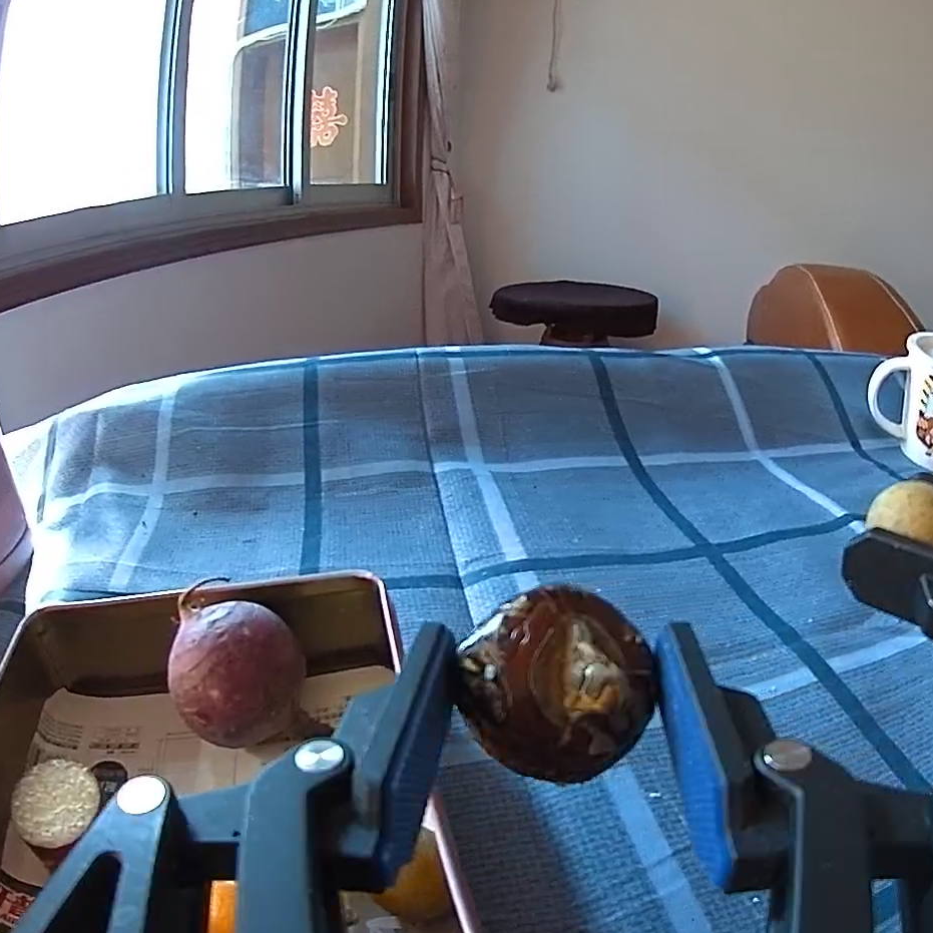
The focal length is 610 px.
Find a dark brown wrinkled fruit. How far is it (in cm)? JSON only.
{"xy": [562, 681], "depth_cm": 10.4}
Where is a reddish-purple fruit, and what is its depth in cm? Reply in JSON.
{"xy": [237, 673], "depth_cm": 16.6}
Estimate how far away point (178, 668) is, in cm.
16.3
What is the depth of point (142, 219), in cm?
103.5
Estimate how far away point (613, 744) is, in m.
0.10
